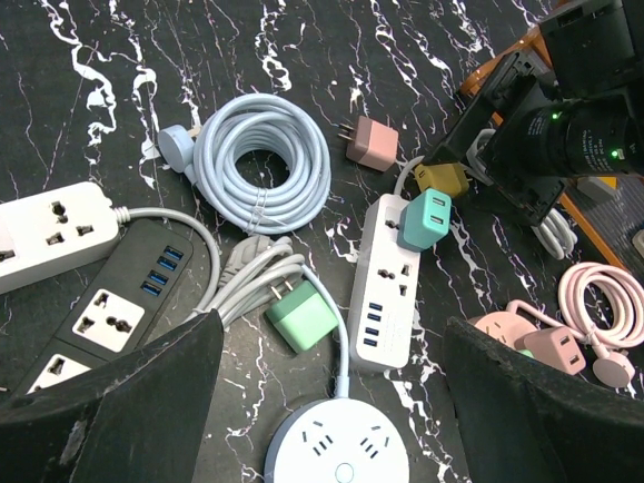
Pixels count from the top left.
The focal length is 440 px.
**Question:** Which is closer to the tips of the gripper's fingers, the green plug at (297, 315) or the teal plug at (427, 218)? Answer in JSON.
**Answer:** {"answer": "green plug"}

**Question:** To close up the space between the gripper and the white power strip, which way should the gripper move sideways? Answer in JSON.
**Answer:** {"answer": "right"}

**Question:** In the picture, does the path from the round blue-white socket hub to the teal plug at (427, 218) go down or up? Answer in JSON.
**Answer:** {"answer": "up"}

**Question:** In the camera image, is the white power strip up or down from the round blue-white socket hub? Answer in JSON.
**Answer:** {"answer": "up"}

